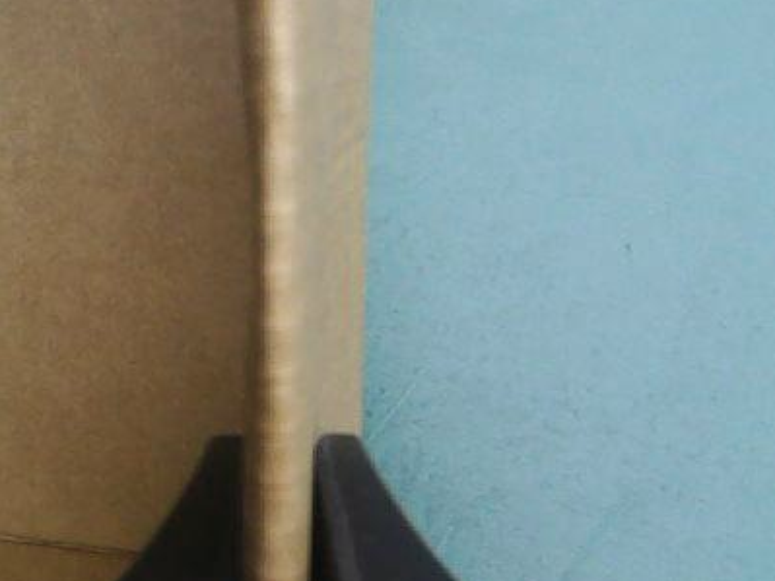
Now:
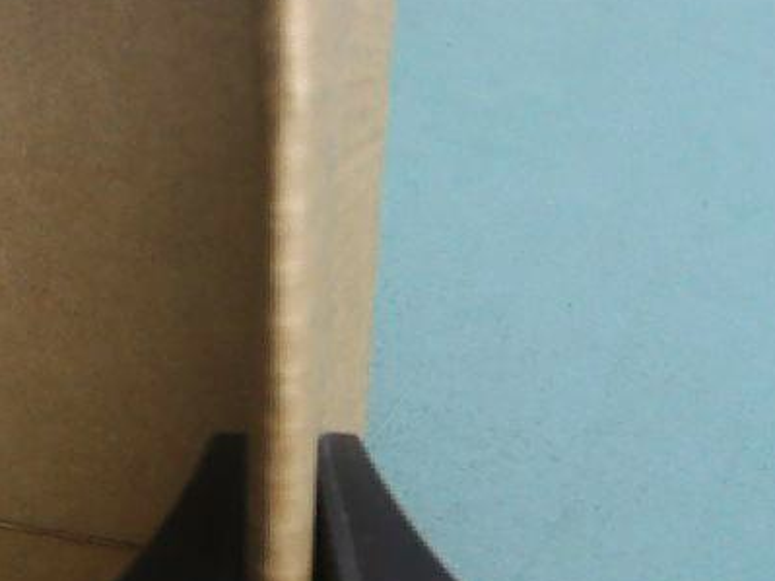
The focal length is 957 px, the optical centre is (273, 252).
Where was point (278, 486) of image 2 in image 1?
moved
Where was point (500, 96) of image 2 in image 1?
out of view
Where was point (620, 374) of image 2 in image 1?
[692, 326]
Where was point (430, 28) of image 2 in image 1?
out of view
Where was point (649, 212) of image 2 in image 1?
[727, 128]
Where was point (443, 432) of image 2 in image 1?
[475, 404]
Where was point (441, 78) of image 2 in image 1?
out of view
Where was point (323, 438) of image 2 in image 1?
on the gripper
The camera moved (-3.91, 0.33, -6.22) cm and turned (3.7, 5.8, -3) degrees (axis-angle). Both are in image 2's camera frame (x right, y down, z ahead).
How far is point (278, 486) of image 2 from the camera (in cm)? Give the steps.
Match in image 1: it moved, so can't triangulate
Estimated depth ≈ 8.8 cm
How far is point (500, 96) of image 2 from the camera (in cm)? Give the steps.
Match in image 1: out of view, so can't triangulate
Estimated depth ≈ 46.6 cm
